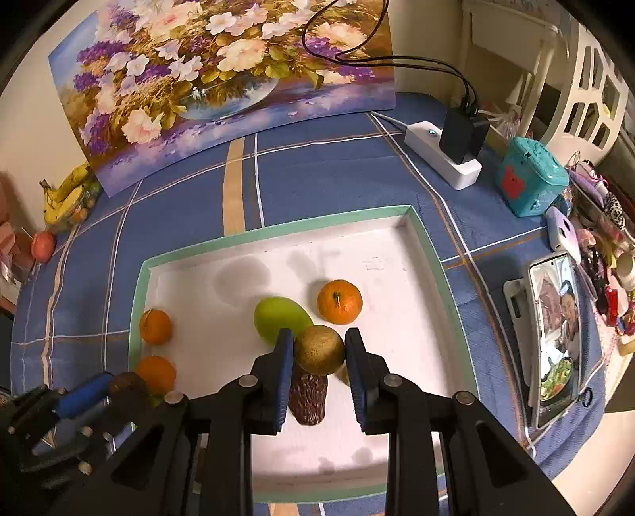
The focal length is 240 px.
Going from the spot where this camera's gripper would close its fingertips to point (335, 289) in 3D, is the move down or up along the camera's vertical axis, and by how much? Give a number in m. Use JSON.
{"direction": "up", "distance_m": 0.023}

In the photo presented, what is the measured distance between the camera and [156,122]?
0.28 m

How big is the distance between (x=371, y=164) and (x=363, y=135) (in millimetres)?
75

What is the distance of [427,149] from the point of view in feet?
0.88

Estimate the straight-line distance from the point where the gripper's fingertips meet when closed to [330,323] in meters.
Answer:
0.07

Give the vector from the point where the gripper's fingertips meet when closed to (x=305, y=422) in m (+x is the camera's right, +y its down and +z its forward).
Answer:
(-0.009, 0.070, 0.020)

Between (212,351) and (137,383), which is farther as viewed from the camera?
(212,351)

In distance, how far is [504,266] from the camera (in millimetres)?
203

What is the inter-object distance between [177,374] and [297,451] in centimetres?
13.2

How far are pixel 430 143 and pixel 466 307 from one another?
212 mm

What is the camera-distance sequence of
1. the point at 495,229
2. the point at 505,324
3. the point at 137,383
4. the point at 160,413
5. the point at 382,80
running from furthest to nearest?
the point at 382,80 > the point at 495,229 > the point at 505,324 > the point at 137,383 > the point at 160,413

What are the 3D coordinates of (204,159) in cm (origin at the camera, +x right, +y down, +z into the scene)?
(-18.2, -18.3, 33.4)

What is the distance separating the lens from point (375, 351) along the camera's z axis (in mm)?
186

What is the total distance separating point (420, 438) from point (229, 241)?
219 millimetres

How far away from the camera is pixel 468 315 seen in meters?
0.19

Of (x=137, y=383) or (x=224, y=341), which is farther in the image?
(x=224, y=341)

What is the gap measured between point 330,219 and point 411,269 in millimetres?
89

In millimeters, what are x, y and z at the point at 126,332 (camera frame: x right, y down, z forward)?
(-224, 70, 216)

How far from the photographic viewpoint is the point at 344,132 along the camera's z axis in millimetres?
322

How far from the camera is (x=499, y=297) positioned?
192 millimetres

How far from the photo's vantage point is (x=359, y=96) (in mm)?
325

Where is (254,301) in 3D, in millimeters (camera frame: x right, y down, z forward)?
(-56, 26, 217)

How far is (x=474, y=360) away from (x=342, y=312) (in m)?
0.13

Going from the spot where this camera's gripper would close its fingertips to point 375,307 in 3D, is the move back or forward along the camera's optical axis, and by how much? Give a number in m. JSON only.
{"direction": "forward", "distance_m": 0.074}

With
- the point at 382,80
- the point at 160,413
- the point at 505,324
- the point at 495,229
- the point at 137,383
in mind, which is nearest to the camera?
the point at 160,413

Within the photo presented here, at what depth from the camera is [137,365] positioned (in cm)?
17.7

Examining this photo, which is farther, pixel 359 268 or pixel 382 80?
pixel 382 80
